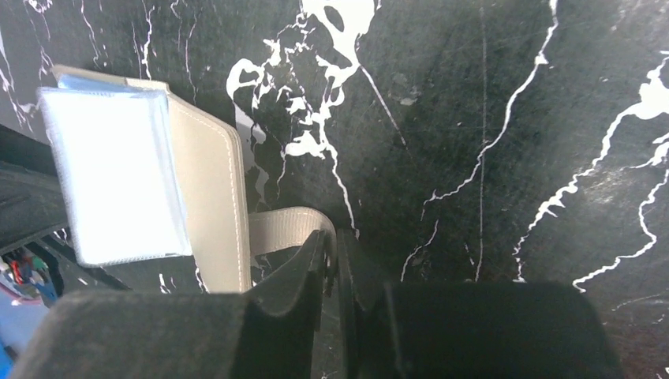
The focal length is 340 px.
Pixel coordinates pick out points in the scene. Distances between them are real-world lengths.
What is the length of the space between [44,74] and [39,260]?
241 mm

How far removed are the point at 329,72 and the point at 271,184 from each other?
6.0 centimetres

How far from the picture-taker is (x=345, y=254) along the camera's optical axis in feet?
0.393

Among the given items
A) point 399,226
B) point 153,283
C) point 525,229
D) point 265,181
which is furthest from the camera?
point 153,283

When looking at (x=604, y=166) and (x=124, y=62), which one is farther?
(x=124, y=62)

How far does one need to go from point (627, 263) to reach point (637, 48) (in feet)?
0.210

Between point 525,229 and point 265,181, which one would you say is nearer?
point 525,229

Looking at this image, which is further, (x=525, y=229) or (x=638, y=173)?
(x=525, y=229)

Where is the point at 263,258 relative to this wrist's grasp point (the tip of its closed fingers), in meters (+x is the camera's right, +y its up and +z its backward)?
(-0.036, -0.016, -0.034)

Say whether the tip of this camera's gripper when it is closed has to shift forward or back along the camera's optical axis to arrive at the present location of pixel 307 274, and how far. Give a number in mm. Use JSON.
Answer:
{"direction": "back", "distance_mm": 50}

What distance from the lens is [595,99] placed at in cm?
9.3

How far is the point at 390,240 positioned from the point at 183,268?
0.157m

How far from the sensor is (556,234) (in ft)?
0.367

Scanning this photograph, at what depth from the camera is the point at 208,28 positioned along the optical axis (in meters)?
0.140

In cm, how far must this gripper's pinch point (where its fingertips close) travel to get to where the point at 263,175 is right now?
4.3

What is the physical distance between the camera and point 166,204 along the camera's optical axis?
0.577ft

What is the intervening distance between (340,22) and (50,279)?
41.7 cm

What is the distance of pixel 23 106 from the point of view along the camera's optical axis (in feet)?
0.776

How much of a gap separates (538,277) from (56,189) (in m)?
0.222

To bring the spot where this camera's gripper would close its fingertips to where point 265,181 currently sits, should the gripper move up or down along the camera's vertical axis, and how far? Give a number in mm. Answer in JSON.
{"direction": "up", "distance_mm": 25}

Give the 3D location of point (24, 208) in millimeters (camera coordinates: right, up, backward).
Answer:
(-156, -8, -170)

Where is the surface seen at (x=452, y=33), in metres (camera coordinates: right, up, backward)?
(0.035, 0.048, -0.101)

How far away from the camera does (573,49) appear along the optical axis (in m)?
0.090

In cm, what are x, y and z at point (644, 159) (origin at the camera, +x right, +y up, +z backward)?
(8.5, 0.9, -9.3)

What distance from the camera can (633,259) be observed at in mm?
105

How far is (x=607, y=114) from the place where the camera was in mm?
92

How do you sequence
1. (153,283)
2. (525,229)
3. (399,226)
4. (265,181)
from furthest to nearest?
(153,283) > (265,181) > (399,226) > (525,229)
